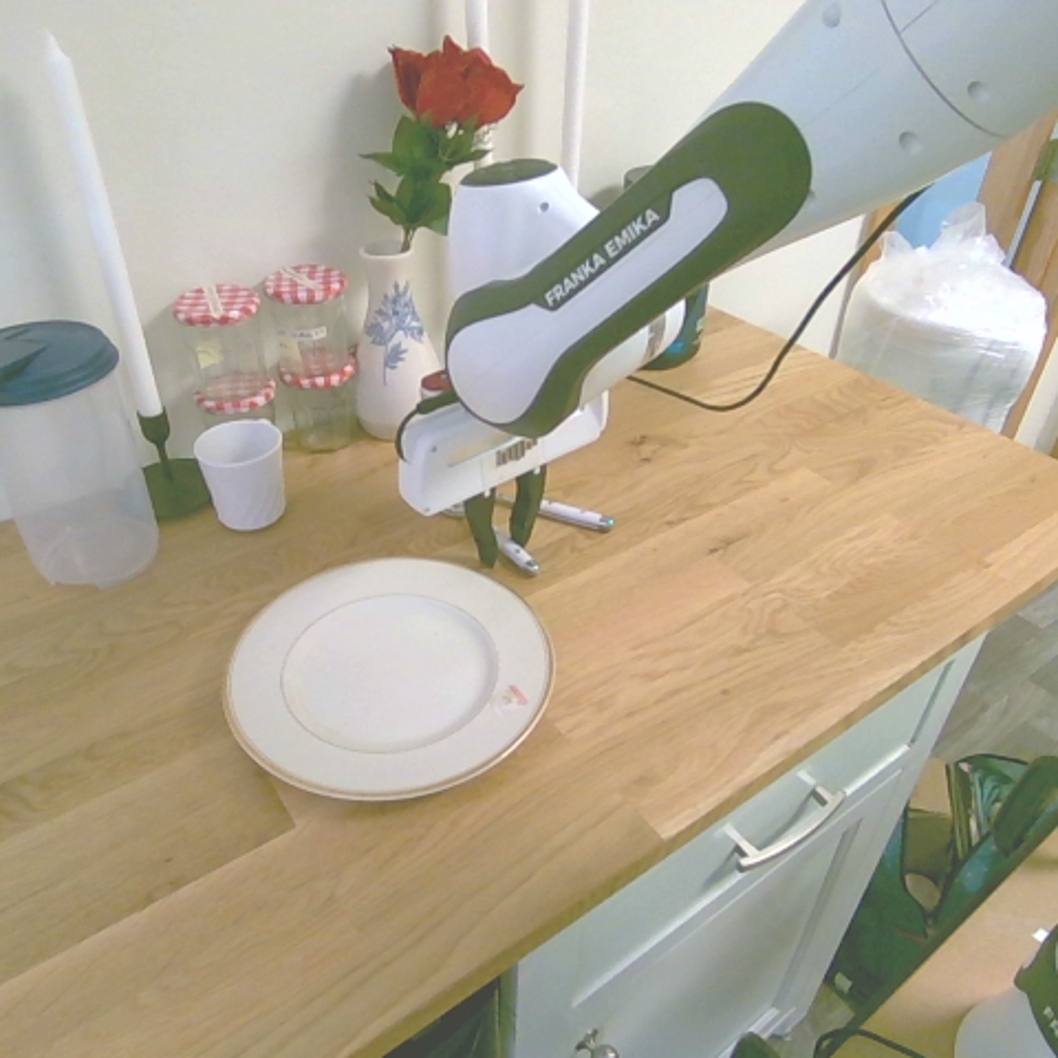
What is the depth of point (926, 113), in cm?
36.3
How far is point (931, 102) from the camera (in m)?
0.359
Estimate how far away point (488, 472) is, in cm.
71.3
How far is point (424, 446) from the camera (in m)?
0.658
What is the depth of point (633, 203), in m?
0.423
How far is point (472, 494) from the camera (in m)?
0.727
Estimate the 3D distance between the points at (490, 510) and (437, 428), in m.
0.116
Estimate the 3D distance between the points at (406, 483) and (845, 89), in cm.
41.2
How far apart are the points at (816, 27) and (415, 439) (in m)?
0.378
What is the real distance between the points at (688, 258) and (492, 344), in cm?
12.8
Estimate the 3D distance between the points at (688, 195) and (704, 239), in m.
0.022
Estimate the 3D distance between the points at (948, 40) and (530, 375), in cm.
24.5
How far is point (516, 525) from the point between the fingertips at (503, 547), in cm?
2.4
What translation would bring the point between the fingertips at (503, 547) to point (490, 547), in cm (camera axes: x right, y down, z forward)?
-1.3, -0.1, -3.1
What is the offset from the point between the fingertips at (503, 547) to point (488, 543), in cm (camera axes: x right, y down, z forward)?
-1.5, -0.5, -3.6
